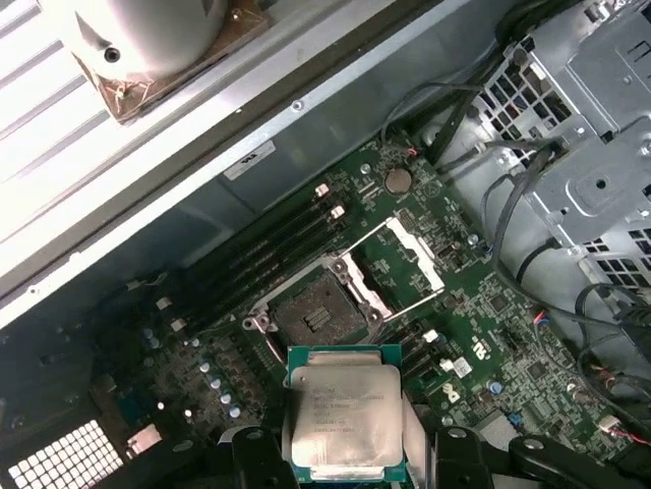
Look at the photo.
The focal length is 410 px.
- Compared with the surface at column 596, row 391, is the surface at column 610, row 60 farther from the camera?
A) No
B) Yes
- A)
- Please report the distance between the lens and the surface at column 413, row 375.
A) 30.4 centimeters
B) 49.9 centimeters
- A)
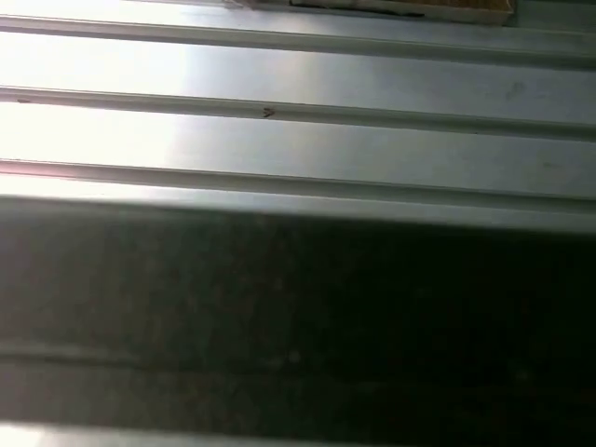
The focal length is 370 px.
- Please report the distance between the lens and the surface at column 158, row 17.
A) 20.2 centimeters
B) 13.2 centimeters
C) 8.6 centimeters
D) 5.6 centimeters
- A)
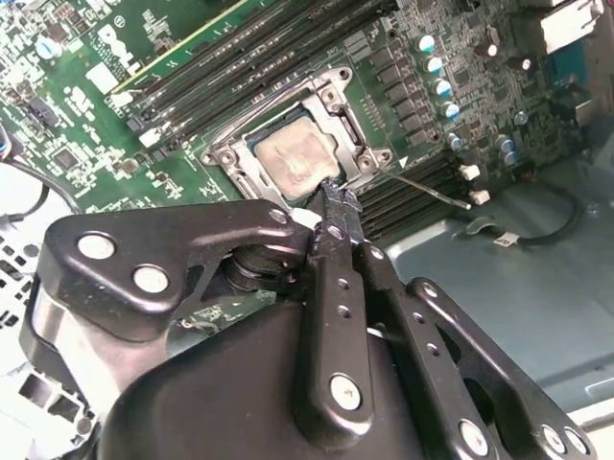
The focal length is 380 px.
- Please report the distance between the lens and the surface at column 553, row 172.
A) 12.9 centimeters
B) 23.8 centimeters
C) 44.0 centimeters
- B)
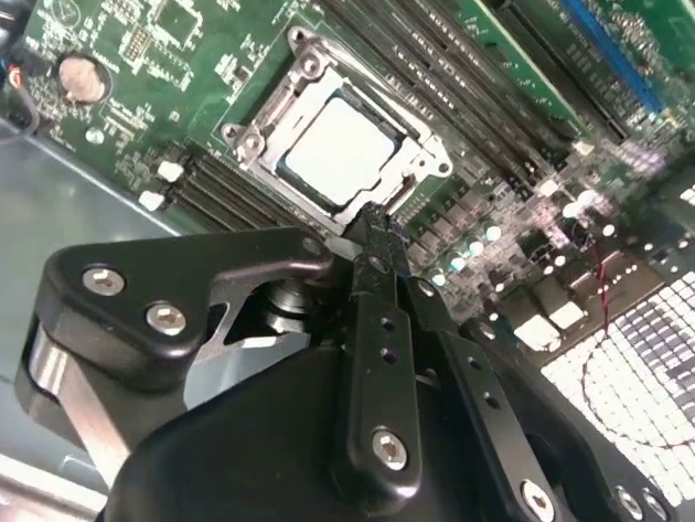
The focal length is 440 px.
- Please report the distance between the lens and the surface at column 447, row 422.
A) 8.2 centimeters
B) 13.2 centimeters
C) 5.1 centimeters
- A)
